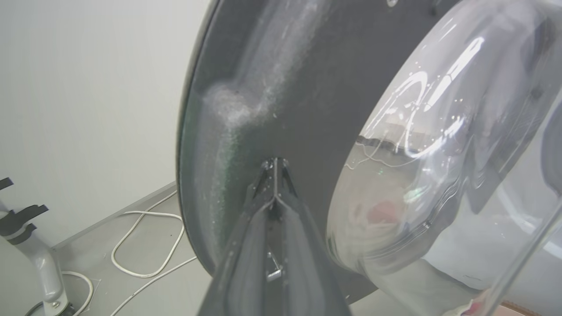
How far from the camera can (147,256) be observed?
0.68 meters

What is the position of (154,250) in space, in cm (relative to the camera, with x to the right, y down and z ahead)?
(-41.8, 33.2, 70.1)

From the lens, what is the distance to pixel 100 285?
1.983 feet

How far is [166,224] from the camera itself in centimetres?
79.5

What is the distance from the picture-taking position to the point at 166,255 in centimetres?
68.7

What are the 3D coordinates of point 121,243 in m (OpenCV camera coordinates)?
(-0.557, 0.324, 0.733)

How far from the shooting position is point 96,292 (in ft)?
1.93

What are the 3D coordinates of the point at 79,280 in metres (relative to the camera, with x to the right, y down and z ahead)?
(-0.613, 0.395, 0.617)

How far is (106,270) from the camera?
646 mm

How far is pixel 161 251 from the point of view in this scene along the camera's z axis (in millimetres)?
699

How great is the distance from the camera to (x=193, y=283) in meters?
0.61

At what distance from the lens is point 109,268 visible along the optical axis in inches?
25.62
